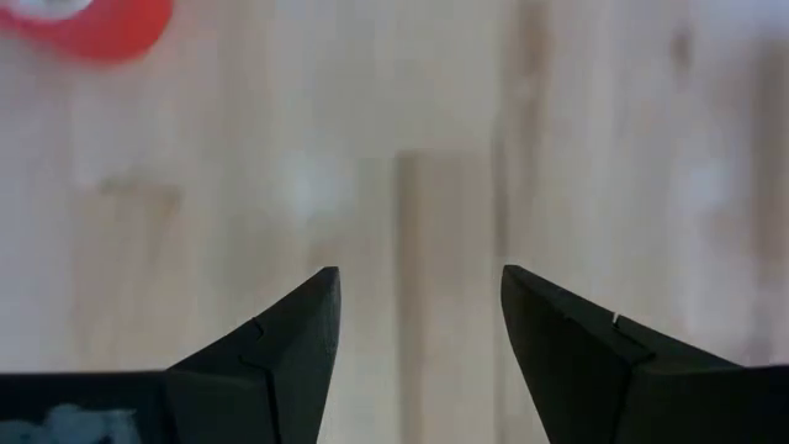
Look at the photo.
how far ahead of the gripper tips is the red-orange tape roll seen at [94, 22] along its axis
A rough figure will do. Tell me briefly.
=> About 6 cm along the axis.
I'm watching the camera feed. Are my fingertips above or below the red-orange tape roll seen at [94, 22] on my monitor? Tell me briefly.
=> In the image, the fingertips are below the red-orange tape roll seen at [94, 22].
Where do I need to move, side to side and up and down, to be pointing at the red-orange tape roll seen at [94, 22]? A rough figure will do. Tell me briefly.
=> Just 11 cm left and 7 cm up.
